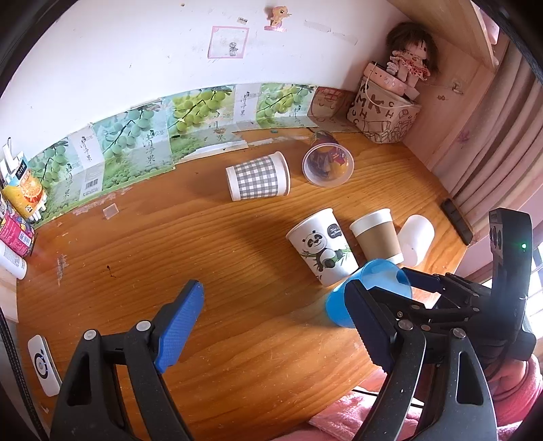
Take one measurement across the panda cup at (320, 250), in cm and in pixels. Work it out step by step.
Physical size: about 5.8 cm
Endpoints: (304, 260), (344, 237)
Apparent size = sqrt((344 - 304)^2 + (260 - 237)^2) = 46 px
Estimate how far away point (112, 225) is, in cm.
26.0
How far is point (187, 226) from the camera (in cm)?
28.5
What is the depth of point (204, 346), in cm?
20.6
